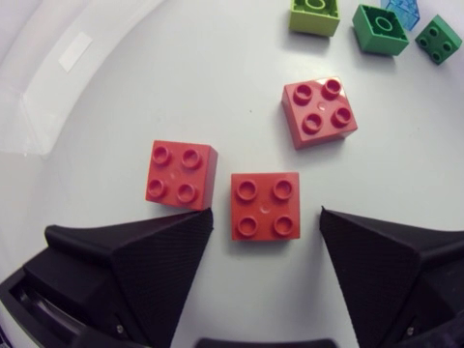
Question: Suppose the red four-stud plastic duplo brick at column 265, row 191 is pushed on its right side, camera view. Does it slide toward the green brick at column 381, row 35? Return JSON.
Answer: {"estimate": "no"}

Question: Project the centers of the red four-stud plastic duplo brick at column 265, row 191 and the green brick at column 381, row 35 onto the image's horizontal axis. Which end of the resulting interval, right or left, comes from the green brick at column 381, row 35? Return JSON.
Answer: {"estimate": "right"}

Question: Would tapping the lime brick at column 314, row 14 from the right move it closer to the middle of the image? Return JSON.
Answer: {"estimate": "yes"}

